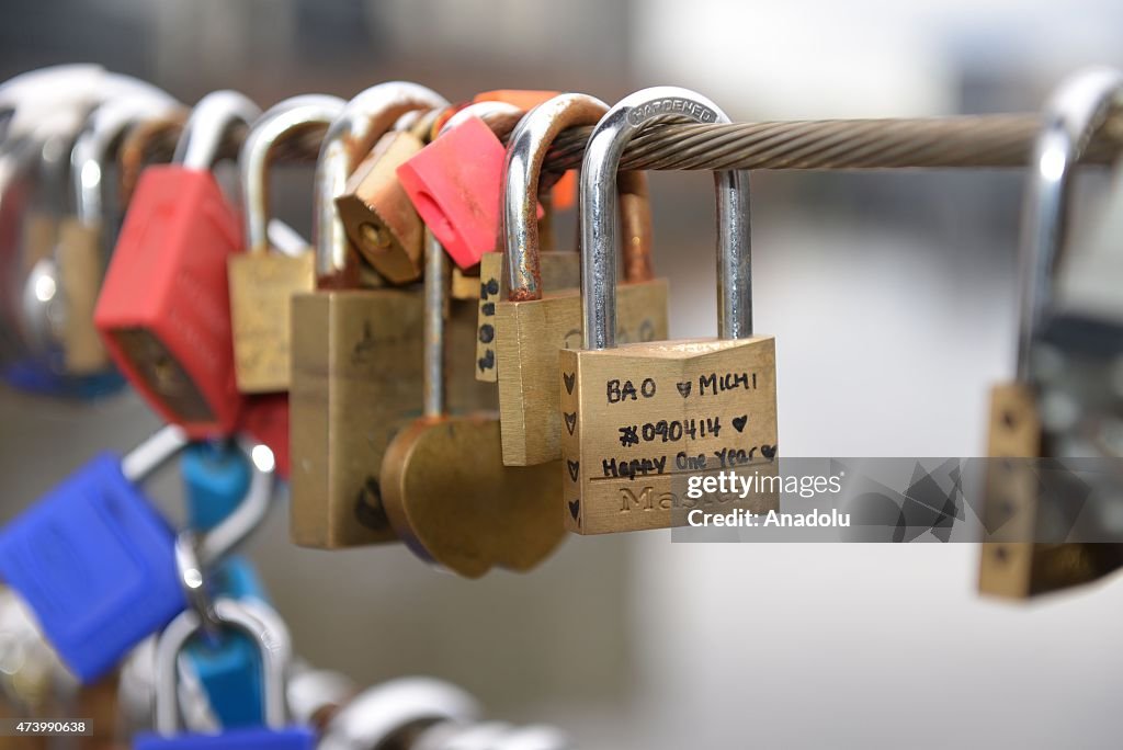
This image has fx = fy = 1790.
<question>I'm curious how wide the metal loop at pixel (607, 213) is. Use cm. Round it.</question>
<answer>3 cm</answer>
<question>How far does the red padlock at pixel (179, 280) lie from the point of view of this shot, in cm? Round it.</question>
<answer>40 cm</answer>
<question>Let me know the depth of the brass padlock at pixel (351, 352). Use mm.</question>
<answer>380 mm</answer>
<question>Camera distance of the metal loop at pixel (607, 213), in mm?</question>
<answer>340 mm</answer>
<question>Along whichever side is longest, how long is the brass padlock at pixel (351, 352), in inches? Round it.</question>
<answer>4 in</answer>
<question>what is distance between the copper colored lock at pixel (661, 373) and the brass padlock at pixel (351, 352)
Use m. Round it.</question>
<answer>0.07 m</answer>
